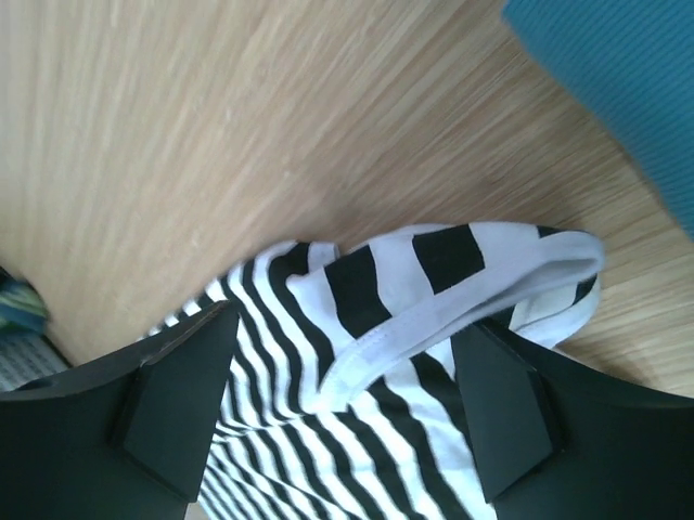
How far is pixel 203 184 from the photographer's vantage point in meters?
0.238

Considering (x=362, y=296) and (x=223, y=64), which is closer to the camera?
(x=362, y=296)

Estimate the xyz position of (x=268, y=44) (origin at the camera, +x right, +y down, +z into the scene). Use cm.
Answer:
(-3.3, -8.8, 17.3)

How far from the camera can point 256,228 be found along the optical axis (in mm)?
229

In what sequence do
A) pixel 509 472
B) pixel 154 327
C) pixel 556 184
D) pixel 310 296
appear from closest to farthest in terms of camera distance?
pixel 509 472
pixel 556 184
pixel 310 296
pixel 154 327

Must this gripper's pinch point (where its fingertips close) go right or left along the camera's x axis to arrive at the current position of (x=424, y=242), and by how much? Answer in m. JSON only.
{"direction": "right", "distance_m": 0.028}

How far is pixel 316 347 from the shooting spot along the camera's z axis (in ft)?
0.619

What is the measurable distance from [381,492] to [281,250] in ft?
0.571

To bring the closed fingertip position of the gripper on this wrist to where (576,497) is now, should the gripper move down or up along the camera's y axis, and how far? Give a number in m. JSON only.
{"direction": "down", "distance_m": 0.022}

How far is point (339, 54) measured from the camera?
0.517 feet

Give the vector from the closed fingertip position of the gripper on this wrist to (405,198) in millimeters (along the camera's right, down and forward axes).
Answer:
(25, -42, 20)

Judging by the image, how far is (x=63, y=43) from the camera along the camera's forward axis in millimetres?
253

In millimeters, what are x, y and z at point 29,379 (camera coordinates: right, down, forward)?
(-397, 150, 523)

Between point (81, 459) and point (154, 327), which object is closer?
point (81, 459)

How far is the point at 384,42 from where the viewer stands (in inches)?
5.76

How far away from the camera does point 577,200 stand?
13.4 cm

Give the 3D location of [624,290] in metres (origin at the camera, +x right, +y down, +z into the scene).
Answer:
(0.091, 0.010, 0.138)

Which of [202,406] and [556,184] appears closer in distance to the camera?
[202,406]

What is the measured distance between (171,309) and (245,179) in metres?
0.162

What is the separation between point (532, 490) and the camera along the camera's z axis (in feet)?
0.273

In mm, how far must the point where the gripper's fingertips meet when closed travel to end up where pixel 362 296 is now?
11

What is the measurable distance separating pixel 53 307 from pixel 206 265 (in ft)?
1.152

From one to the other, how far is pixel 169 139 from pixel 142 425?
193 millimetres

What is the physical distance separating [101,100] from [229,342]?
0.204 m

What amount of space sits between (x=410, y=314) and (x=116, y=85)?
21.9 centimetres

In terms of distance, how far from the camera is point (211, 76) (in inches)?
7.81

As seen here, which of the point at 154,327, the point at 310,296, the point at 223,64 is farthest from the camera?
the point at 154,327
